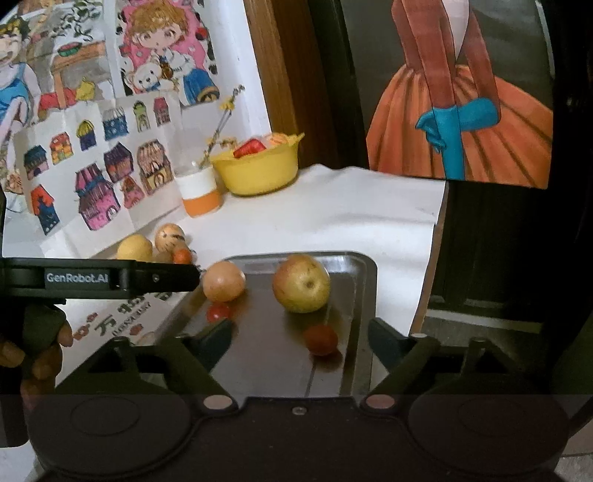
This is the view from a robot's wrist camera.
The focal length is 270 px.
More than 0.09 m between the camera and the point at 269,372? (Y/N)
Y.
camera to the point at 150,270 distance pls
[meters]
I'd estimate 0.144 m.
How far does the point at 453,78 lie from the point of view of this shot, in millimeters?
Estimated at 560 mm.
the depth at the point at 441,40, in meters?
Around 0.507 m.
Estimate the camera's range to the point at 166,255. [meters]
Depth: 0.386 m.
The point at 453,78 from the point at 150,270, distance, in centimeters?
82.5 cm or so.
